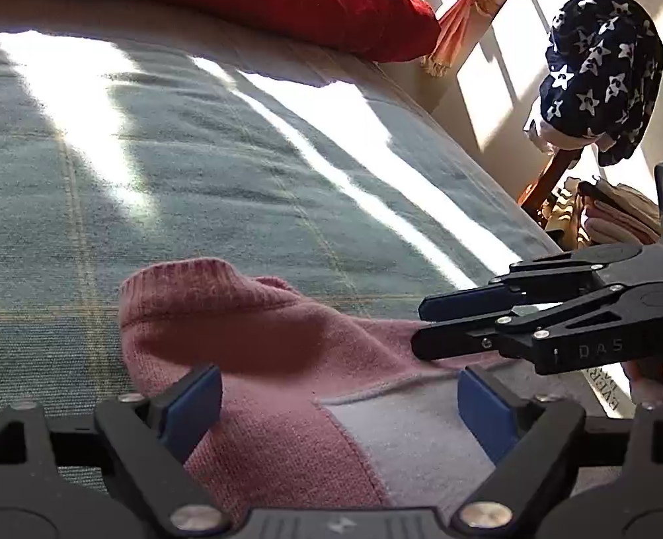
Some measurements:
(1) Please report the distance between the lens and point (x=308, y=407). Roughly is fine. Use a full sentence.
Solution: In camera coordinates, point (x=308, y=407) has a depth of 18 centimetres.
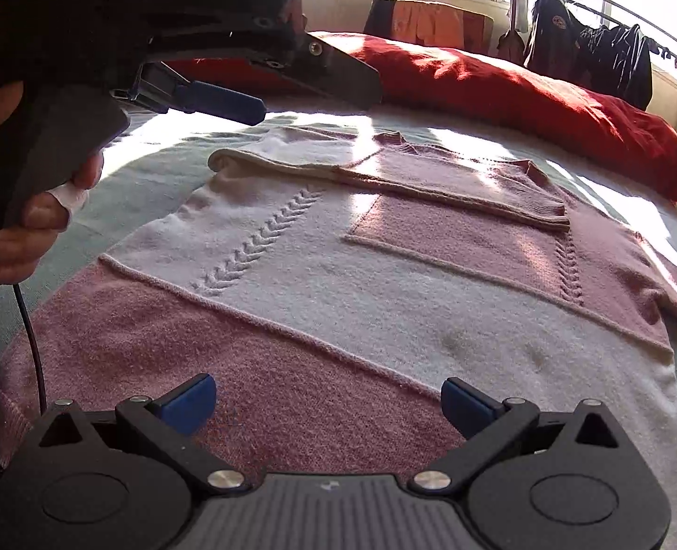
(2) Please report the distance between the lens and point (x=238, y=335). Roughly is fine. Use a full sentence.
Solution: In camera coordinates, point (x=238, y=335) has a depth of 18 centimetres.
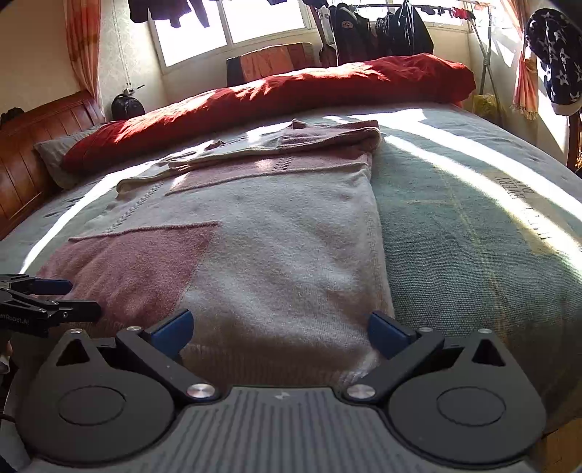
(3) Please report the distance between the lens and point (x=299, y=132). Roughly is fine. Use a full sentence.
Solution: In camera coordinates, point (x=299, y=132) has a depth of 45 centimetres.
